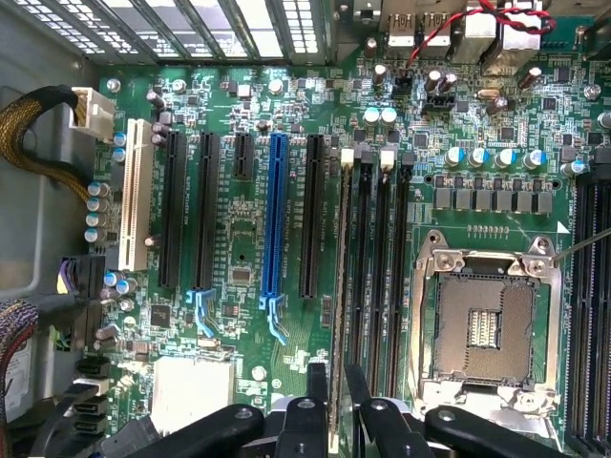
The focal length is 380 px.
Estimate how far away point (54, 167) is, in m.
0.200
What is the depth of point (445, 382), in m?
0.201
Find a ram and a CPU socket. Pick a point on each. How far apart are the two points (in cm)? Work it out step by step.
Ram: at (338, 277), depth ≈ 20.8 cm
CPU socket: at (487, 324), depth ≈ 20.2 cm
Gap in the image plane ≈ 8.4 cm
Depth gap = 20.8 − 20.2 = 0.6 cm
Distance = √(gap in the image plane² + depth gap²) = √(8.4² + 0.6²) = 8.4 cm
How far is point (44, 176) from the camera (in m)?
0.201
